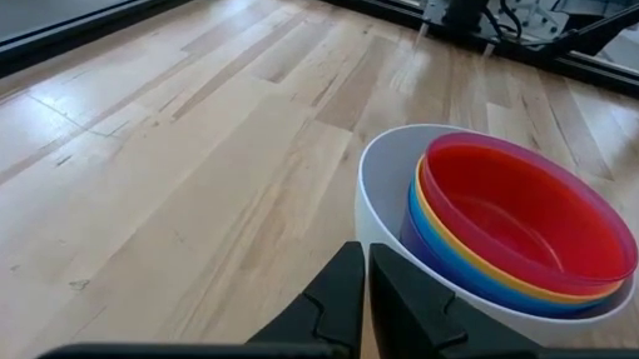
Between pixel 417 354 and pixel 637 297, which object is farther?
pixel 637 297

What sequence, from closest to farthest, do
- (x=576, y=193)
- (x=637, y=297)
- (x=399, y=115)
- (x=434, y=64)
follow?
1. (x=576, y=193)
2. (x=637, y=297)
3. (x=399, y=115)
4. (x=434, y=64)

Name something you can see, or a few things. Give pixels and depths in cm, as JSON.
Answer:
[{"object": "yellow bowl", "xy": [516, 283], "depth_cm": 17.5}, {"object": "red bowl", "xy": [524, 213], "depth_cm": 26.4}]

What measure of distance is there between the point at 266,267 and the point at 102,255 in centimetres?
9.0

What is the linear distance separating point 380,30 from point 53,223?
539mm

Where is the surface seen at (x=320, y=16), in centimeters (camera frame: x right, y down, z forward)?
(0.1, -24.9, 63.2)

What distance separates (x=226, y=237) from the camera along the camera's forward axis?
0.822ft

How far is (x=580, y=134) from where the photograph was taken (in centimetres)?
48.8

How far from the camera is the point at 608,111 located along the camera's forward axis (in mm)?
574

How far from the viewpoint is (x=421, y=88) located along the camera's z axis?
0.495 m

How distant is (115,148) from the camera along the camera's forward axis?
29.5cm

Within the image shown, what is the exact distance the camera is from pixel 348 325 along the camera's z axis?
62 millimetres

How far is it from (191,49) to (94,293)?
31.7cm

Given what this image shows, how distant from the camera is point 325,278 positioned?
8.1 cm

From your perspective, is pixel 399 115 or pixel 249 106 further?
pixel 399 115

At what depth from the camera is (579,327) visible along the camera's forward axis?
0.168 metres

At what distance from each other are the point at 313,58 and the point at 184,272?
1.127ft

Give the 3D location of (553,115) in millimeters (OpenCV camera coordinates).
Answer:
(302, -82, 517)
